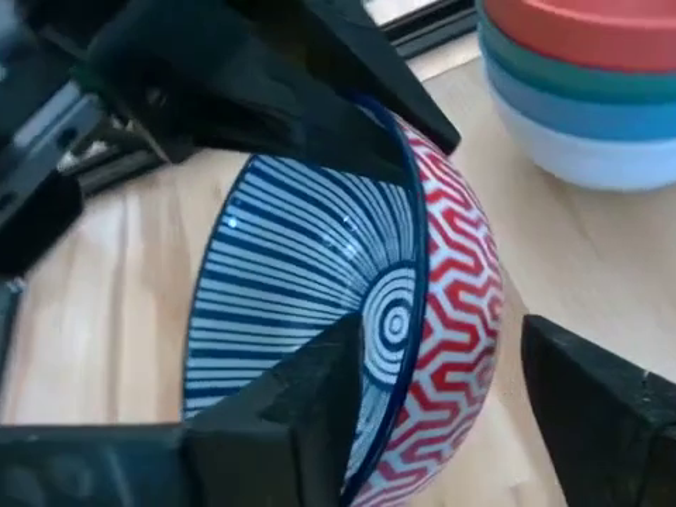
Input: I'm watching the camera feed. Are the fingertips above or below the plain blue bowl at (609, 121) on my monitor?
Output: In the photo, the fingertips are below the plain blue bowl at (609, 121).
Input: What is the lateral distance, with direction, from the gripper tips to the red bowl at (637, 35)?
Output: The off-center distance of the red bowl at (637, 35) from the gripper centerline is 3.1 inches right.
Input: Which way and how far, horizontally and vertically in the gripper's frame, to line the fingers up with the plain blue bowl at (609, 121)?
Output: In gripper coordinates, pointing the fingers straight at the plain blue bowl at (609, 121) calls for a shift of 3.2 inches right and 1.6 inches up.
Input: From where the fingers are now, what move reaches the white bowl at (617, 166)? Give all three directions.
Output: The move that takes the tool tip to the white bowl at (617, 166), in its own frame, is 3.8 inches right, 0.7 inches up and 5.1 inches forward.
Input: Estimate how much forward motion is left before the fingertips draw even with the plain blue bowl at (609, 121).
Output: The approach-axis offset between the TCP and the plain blue bowl at (609, 121) is 4.5 inches.
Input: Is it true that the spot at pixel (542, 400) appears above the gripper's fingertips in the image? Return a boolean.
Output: False.
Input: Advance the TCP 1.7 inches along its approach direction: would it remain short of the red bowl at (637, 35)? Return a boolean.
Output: True
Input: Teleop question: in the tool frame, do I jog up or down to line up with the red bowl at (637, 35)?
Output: In the gripper frame, pointing straight at the red bowl at (637, 35) requires the gripper to move up.
